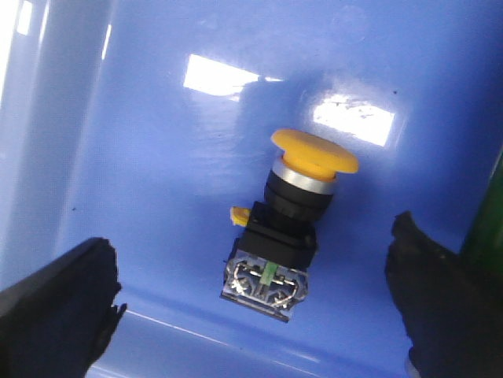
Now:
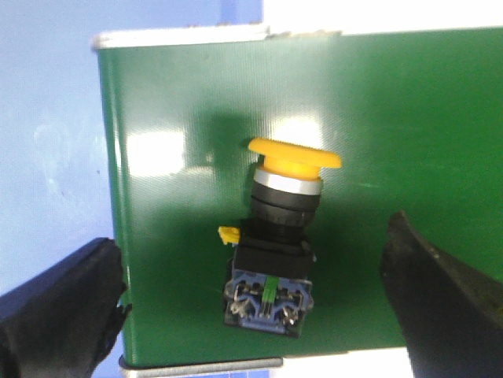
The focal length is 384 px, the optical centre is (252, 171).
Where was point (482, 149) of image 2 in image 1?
out of view
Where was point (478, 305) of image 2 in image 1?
on the gripper
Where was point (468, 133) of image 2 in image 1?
out of view
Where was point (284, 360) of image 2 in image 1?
out of view
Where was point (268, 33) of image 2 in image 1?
out of view
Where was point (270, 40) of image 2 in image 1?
out of view
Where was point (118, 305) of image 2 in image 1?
on the gripper
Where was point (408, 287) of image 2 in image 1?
on the gripper
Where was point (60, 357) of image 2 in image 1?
on the gripper
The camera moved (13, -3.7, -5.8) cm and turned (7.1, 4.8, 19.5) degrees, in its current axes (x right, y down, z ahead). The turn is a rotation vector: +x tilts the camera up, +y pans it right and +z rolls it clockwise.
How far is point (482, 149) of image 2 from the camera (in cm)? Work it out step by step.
Same point in image 1: out of view, so can't triangulate
Estimated depth ≈ 18.2 cm
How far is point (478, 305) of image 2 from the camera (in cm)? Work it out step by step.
Same point in image 1: it moves with the camera, so can't triangulate
Estimated depth ≈ 6.9 cm
